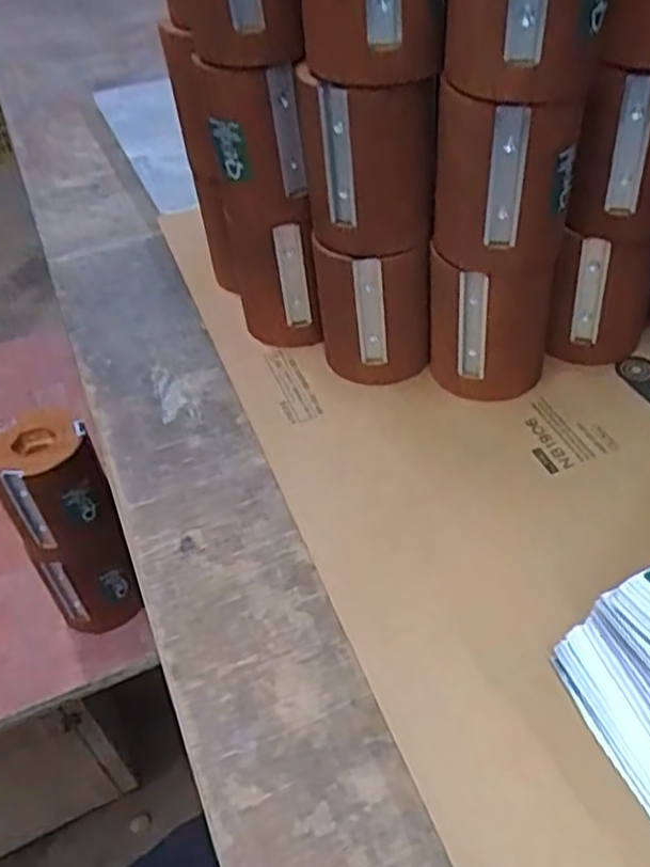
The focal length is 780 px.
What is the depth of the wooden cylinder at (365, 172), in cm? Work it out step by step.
Endpoints: (365, 88), (365, 257)
Actual span ≈ 10.4 cm
Span in pixels = 257 − 88 = 169 px
Depth = focal length × actual span / span in pixels = 780 × 10.4 / 169 = 48.0 cm
